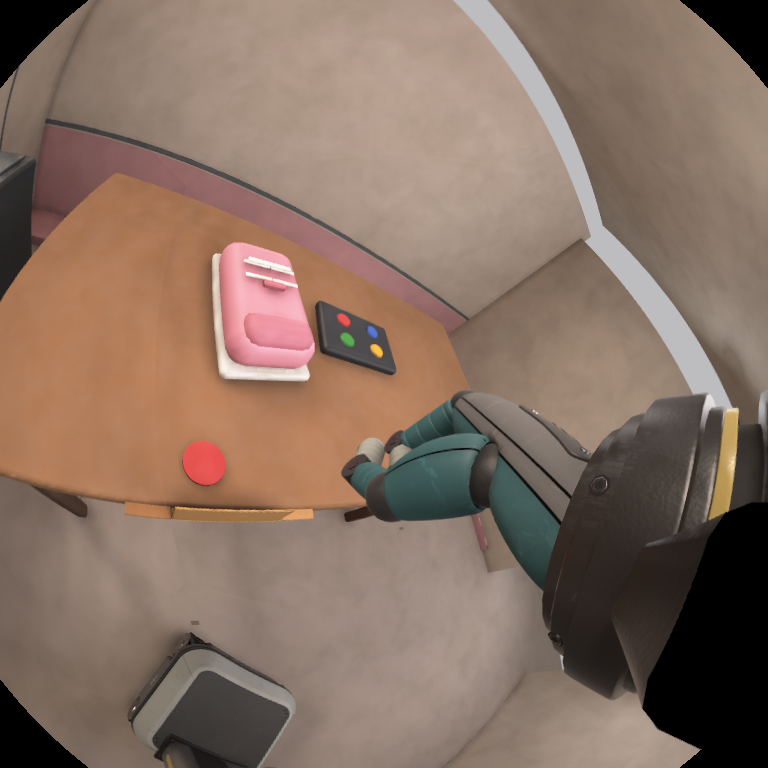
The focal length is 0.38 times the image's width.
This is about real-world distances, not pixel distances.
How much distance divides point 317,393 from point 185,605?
93.6cm

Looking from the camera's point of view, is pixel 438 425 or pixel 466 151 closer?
pixel 438 425

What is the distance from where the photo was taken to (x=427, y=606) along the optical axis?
1318 millimetres

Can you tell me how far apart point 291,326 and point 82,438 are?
0.345 meters

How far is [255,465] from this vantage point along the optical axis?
1.226 ft

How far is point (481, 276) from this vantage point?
6.690 ft

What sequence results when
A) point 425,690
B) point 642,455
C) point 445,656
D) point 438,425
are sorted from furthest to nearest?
point 445,656 → point 425,690 → point 438,425 → point 642,455

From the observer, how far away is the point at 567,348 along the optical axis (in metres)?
1.802

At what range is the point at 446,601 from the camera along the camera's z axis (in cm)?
142.3

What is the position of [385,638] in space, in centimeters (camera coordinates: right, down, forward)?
(0.7, 124.4, 104.6)

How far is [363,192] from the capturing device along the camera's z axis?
1308 mm

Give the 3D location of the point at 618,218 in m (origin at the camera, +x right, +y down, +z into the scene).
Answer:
(1.762, -1.243, 1.437)

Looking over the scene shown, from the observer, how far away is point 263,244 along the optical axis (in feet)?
2.082

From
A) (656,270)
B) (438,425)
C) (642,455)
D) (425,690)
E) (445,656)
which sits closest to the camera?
(642,455)

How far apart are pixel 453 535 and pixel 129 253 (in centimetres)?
215.2

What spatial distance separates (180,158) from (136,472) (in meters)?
1.453

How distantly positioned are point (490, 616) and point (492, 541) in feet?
2.010

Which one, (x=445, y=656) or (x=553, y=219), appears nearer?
(x=445, y=656)

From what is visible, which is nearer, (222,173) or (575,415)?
(222,173)

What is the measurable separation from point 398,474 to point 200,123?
1.571m

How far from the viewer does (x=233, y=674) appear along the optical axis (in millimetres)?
456

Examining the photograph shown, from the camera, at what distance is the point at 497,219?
5.222 feet

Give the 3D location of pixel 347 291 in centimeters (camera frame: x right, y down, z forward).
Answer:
(-10.4, -26.4, 80.1)
